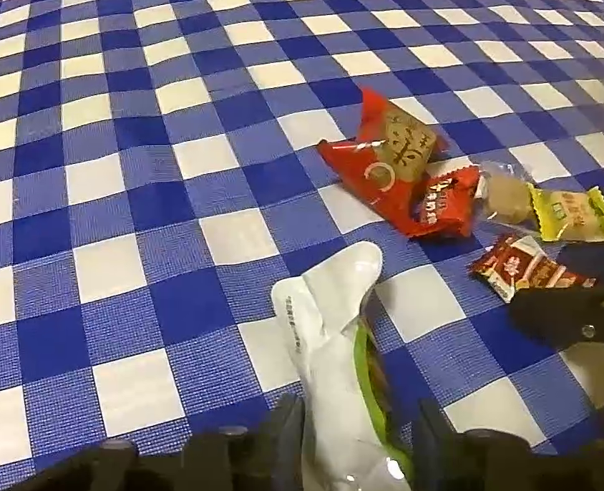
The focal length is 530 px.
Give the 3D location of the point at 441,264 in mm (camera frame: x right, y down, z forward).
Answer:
(56, 7, 212)

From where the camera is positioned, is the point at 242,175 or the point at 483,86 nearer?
the point at 242,175

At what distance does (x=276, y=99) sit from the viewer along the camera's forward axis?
281 mm

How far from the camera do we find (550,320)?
0.17 metres

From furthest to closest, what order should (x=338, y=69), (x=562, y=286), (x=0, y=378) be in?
(x=338, y=69) → (x=562, y=286) → (x=0, y=378)

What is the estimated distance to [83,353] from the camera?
0.577 feet

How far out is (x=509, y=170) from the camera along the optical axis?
0.829 ft

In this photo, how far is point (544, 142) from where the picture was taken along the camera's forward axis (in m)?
0.28

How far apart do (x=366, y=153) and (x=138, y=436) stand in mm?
138

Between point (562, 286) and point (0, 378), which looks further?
point (562, 286)

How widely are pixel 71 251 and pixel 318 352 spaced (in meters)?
0.11

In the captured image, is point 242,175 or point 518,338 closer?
point 518,338

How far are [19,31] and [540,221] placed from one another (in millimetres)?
360

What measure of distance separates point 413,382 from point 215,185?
0.398ft

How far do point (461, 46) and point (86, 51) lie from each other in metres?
0.25

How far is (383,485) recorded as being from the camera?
12.9cm

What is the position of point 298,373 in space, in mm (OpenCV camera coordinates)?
(-2, 43, 178)

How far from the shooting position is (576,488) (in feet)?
0.25

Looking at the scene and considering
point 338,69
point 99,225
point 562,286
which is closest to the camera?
point 562,286

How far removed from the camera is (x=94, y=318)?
18.6 centimetres

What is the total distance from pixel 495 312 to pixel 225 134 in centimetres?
15.2

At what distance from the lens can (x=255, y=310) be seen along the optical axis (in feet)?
0.64

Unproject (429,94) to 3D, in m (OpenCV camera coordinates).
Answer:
(0.072, -0.088, 0.294)
